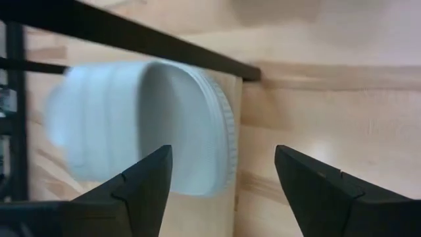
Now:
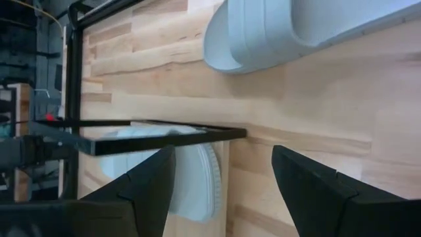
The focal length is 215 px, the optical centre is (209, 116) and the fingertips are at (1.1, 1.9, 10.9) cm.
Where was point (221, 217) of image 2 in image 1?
[231, 192]
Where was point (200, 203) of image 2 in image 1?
[203, 170]
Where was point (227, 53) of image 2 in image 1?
out of view
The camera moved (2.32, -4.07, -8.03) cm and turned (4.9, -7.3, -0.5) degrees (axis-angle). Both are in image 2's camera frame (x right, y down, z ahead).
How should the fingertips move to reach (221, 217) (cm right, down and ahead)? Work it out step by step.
Same point in image 1: (231, 192)
Lens distortion: small
Without the rotation = (231, 192) rotated by (-4.9, 7.3, 0.5) degrees = (260, 216)
Shift in x = 260 − 221 = 39 px
Pixels from centre = 260 − 209 = 51 px
Depth = (focal length × move right − pixels from centre × move ahead) / shift = (215 × 2.32 − 51 × (-8.03)) / 39 = (498.8 − (-409.53)) / 39 = 908.33 / 39 = 23.3 cm
Right of the camera = (x − centre x) × depth / focal length = (221 − 209) × 23.3 / 215 = 1.3 cm
Down from the camera = (y − centre y) × depth / focal length = (217 − 116) × 23.3 / 215 = 10.9 cm
Offset = (right, down, depth) − fingertips = (1.3, 10.9, 23.3) − (1.1, 1.9, 10.9) = (0.2, 9.0, 12.4) cm
Between the fingers? no
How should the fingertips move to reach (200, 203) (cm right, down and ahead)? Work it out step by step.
Same point in image 1: (203, 170)
Lens distortion: small
Without the rotation = (203, 170) rotated by (-4.9, 7.3, 0.5) degrees = (230, 190)
Shift in x = 230 − 200 = 30 px
Pixels from centre = 230 − 209 = 21 px
Depth = (focal length × move right − pixels from centre × move ahead) / shift = (215 × 2.32 − 21 × (-8.03)) / 30 = (498.8 − (-168.63)) / 30 = 667.43 / 30 = 22.2 cm
Right of the camera = (x − centre x) × depth / focal length = (200 − 209) × 22.2 / 215 = -0.9 cm
Down from the camera = (y − centre y) × depth / focal length = (203 − 116) × 22.2 / 215 = 9.0 cm
Offset = (right, down, depth) − fingertips = (-0.9, 9.0, 22.2) − (1.1, 1.9, 10.9) = (-2.0, 7.1, 11.3) cm
Between the fingers? no
